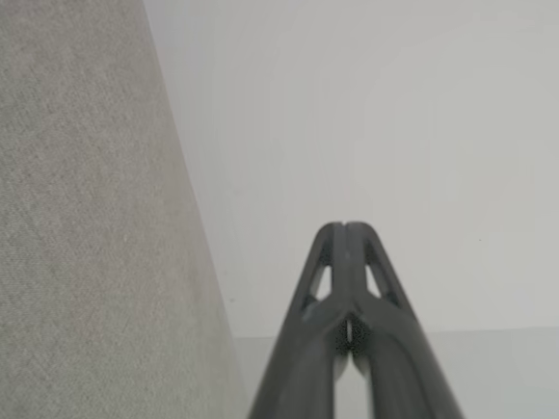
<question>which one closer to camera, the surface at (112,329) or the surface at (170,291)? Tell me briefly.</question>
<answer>Looks like the surface at (112,329).</answer>
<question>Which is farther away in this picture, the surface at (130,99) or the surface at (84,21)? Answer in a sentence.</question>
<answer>The surface at (130,99) is more distant.</answer>
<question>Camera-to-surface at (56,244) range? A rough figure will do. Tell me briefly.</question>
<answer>235 millimeters.</answer>
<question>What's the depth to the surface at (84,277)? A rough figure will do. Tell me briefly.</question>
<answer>Somewhere near 256 millimeters.</answer>
